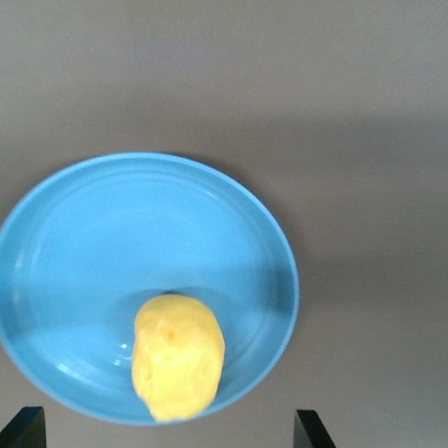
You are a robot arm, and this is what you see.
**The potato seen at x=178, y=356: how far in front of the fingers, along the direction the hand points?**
99 mm.

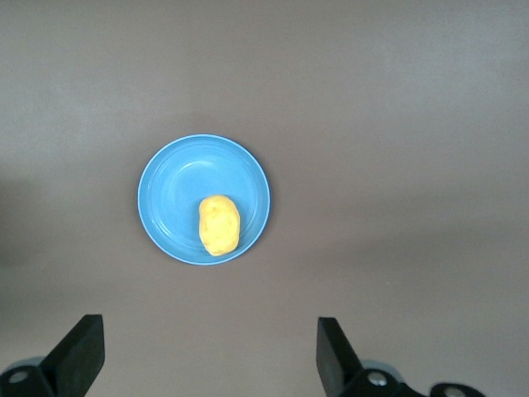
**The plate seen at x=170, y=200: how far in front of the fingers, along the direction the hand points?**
403 mm.

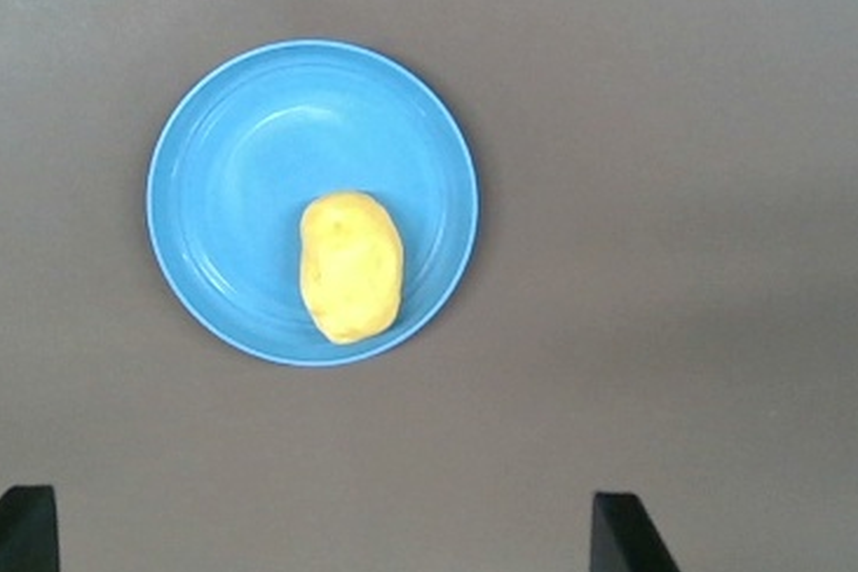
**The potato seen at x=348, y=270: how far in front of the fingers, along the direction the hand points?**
358 mm.

